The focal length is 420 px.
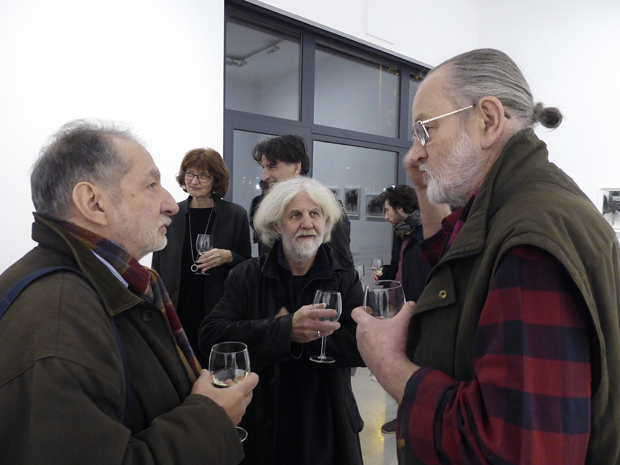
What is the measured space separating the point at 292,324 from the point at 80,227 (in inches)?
34.8

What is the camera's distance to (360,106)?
18.1 ft

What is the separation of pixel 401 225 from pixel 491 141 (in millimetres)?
2548

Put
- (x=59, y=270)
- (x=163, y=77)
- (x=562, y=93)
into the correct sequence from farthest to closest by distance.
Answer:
(x=562, y=93) → (x=163, y=77) → (x=59, y=270)

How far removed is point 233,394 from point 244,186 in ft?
11.1

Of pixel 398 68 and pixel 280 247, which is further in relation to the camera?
pixel 398 68

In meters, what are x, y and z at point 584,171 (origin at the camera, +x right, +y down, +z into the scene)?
(3.44, -0.77, 5.25)

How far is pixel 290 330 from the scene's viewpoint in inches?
66.4

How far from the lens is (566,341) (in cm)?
78

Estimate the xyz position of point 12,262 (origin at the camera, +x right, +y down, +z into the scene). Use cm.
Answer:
(-200, 20, 282)

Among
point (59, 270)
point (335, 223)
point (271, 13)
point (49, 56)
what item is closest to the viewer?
point (59, 270)

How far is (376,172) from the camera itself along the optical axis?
5.89m

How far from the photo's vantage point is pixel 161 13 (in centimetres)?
341

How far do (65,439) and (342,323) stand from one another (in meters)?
1.28

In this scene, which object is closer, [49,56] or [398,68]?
[49,56]

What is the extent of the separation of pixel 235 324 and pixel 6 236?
2.03 metres

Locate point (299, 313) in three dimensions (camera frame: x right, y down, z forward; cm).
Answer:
(-4, 33, 168)

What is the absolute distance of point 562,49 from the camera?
528cm

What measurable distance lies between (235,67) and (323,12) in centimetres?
118

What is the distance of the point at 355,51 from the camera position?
520 centimetres

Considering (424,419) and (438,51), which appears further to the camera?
(438,51)

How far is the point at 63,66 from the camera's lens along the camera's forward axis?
298 cm

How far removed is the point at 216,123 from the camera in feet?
12.5
